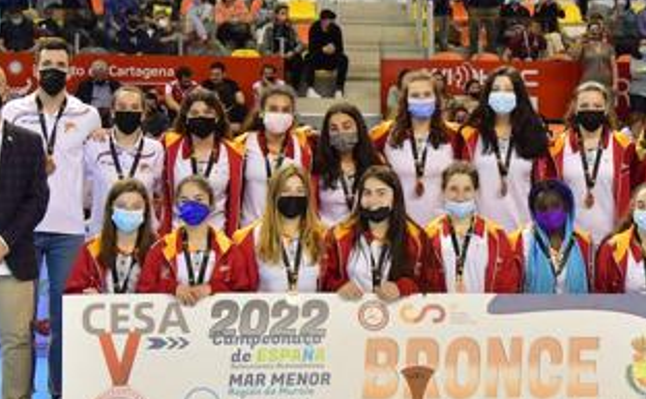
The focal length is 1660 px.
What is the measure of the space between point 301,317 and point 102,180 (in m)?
1.71

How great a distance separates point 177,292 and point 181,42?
13.0 meters

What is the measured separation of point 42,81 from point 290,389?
234cm

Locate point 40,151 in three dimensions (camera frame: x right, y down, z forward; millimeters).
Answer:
(-1498, -254, 8963)

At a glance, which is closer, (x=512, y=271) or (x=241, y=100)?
(x=512, y=271)

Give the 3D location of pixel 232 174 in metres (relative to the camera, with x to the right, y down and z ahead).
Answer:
(-0.52, -0.14, 9.63)

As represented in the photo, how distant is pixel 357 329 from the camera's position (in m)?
8.62

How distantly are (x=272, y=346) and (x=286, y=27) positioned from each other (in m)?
13.2

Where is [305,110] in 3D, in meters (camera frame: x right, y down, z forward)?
(-0.22, -1.13, 21.16)

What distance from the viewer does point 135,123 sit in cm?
961

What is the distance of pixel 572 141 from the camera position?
9548mm

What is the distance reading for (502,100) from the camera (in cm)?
947

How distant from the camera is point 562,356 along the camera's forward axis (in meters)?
8.70

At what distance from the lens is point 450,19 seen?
72.6ft

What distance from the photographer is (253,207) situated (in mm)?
9738

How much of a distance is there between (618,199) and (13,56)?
12.5m

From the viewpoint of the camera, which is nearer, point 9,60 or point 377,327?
point 377,327

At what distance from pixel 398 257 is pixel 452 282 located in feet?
1.36

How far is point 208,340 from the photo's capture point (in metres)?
8.62

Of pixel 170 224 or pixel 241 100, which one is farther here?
pixel 241 100

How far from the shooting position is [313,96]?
21.6 meters
